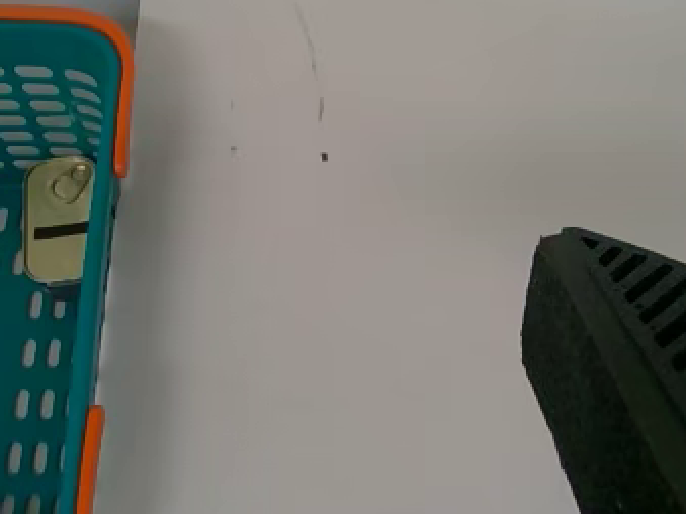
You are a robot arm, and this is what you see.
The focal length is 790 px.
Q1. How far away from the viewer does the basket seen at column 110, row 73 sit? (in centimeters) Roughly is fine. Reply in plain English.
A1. The range from the camera to the basket seen at column 110, row 73 is 45 cm.

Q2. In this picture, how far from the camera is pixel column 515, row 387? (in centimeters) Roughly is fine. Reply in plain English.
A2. From the lens, pixel column 515, row 387 is about 45 cm away.

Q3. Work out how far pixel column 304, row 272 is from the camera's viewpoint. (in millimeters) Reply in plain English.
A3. In this image, the depth of pixel column 304, row 272 is roughly 472 mm.

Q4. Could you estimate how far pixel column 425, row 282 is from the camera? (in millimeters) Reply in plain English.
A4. From where the picture was taken, pixel column 425, row 282 is about 474 mm away.

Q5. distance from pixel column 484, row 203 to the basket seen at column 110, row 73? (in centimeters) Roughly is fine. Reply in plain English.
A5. The direct distance between pixel column 484, row 203 and the basket seen at column 110, row 73 works out to 24 cm.

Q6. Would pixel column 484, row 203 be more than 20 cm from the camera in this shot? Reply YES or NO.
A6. YES

